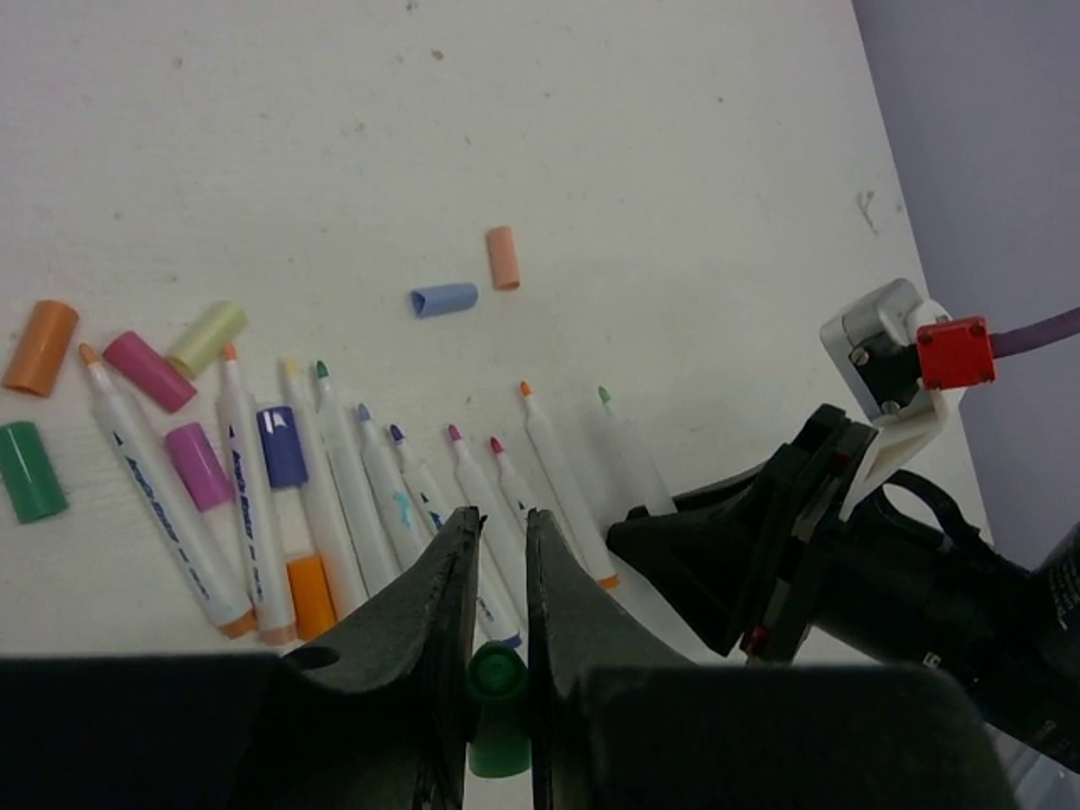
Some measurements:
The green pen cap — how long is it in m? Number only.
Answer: 0.023
